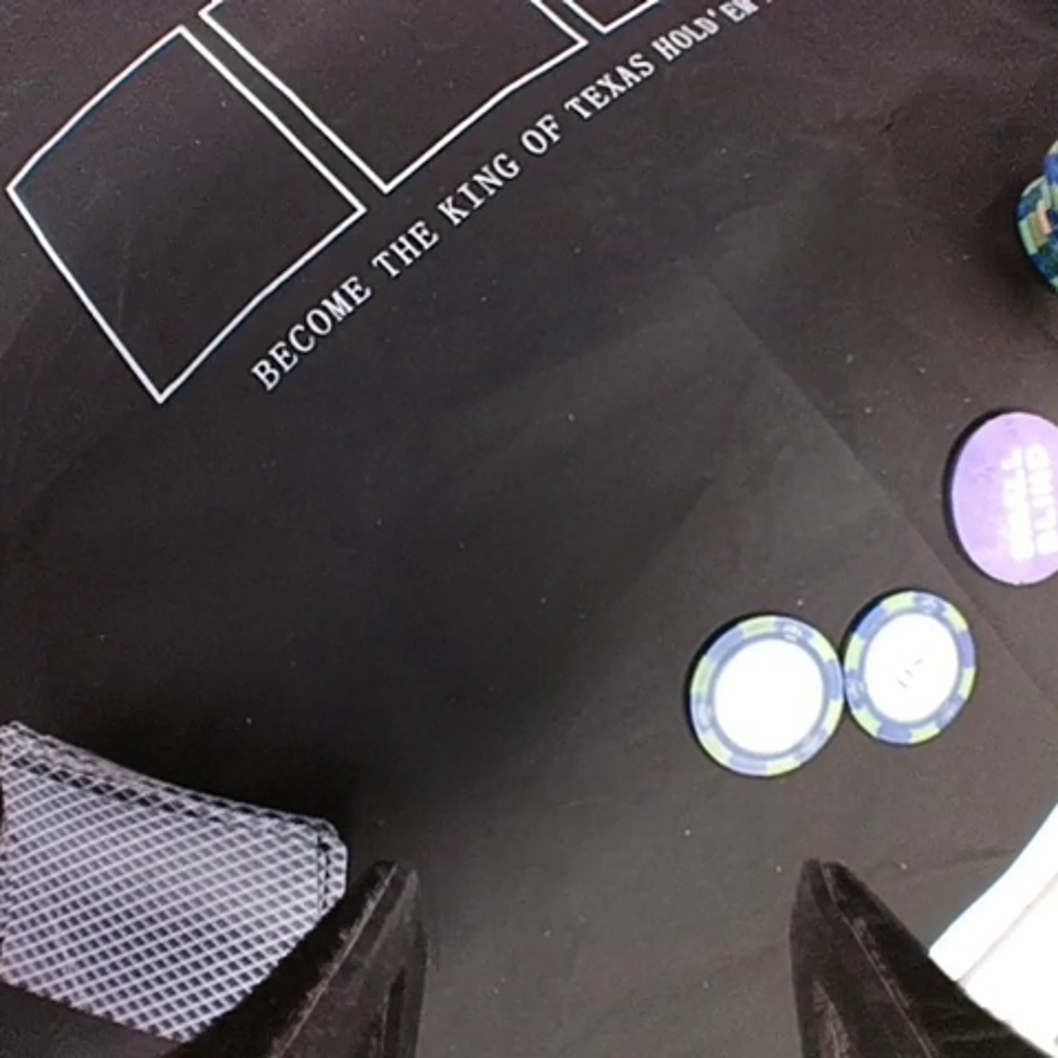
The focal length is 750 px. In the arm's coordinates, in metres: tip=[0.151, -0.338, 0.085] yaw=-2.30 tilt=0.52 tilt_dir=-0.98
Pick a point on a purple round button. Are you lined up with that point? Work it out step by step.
Purple round button: at (1017, 474)
Where the gripper would land: (564, 758)
Offset right in the picture ≈ 0.123 m
Offset up in the picture ≈ 0.068 m
Picture right, in the arm's axes = (cos(yaw), sin(yaw)) = (cos(-2.30), sin(-2.30)) = (-0.666, -0.746)
Picture up, in the arm's axes = (-sin(yaw), cos(yaw)) = (0.746, -0.666)
Move = offset right × picture right + offset up × picture up = 0.123 × (-0.666, -0.746) + 0.068 × (0.746, -0.666) = (-0.031, -0.137) m
Goal = tip + move = (0.151, -0.338) + (-0.031, -0.137) = (0.120, -0.475) m
Distance to move = √((-0.031)² + (-0.137)²) = 0.140 m
Lined up (within 0.02 m)? 0.140 ≥ 0.02, so no
